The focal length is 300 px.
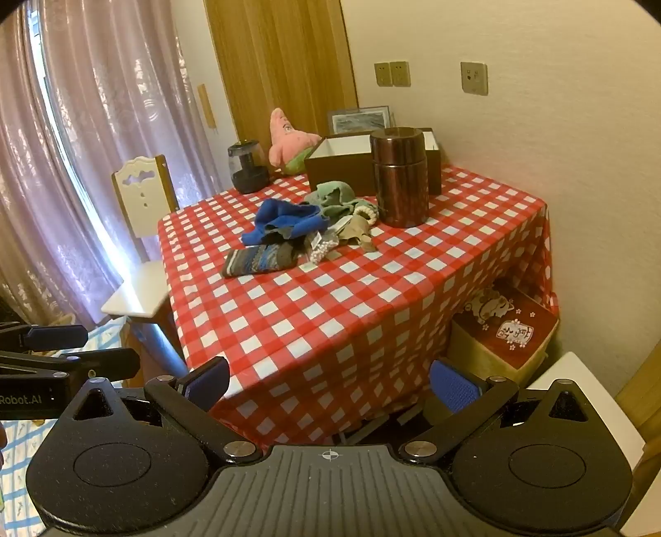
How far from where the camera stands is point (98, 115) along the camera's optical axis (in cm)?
115.6

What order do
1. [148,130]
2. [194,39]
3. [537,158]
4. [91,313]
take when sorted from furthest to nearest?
[91,313], [148,130], [194,39], [537,158]

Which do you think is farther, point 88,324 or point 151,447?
point 88,324

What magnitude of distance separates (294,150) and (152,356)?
44.12 inches

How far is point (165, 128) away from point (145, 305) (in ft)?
3.374

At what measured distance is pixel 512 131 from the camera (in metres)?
0.622

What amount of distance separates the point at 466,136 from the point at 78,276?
218.3 cm

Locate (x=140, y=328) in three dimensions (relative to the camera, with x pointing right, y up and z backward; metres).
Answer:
(-0.832, -0.187, -1.174)

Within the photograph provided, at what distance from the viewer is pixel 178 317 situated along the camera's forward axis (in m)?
0.522

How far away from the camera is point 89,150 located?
48.65 inches

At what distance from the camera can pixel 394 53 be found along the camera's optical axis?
31.39 inches

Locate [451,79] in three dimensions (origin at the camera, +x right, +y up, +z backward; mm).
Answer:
(350, 590, -690)

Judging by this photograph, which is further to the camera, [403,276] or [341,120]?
[341,120]

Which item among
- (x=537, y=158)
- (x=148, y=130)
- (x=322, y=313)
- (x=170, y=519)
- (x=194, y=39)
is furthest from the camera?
(x=148, y=130)

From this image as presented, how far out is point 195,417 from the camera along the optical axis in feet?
0.221

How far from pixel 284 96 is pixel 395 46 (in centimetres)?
42.9

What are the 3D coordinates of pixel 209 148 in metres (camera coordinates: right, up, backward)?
(-0.701, 0.804, -1.590)

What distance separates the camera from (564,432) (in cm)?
5.1

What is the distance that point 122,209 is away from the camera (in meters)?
1.294

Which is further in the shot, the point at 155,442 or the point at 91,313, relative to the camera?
the point at 91,313

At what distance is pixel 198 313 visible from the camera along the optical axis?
0.521 meters

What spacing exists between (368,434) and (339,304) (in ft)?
2.235

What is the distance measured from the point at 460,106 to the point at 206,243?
0.798m
